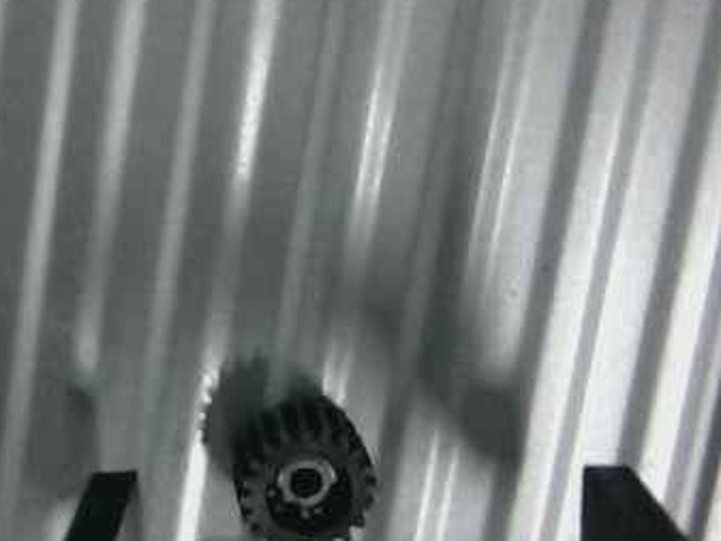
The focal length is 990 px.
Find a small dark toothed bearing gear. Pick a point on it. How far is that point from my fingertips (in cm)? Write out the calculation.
Where the fingertips would meet: at (360, 520), depth ≈ 16.0 cm
Small dark toothed bearing gear: at (302, 465), depth ≈ 15.3 cm
Ahead = object depth - fingertip depth = 15.3 - 16.0 = -0.7 cm
Right of the fingertips ≈ -0.9 cm
Down from the fingertips ≈ -1.1 cm
Distance = √(ahead² + right² + down²) = √((-0.7)² + (-0.9)² + (-1.1)²) = 1.6 cm
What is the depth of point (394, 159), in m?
0.157
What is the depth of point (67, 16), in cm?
15.0
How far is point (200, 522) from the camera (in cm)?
16.2
